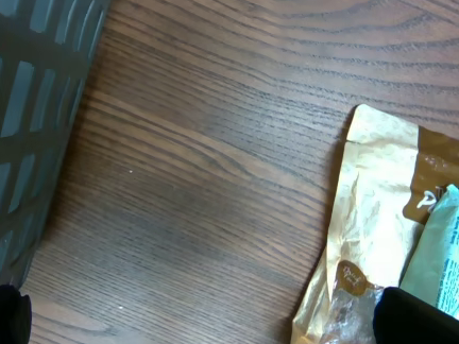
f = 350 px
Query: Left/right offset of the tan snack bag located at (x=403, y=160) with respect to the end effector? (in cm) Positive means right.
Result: 13.4
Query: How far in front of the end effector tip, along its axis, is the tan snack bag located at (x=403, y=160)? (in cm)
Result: 12.9
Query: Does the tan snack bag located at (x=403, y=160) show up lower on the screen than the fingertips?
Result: no
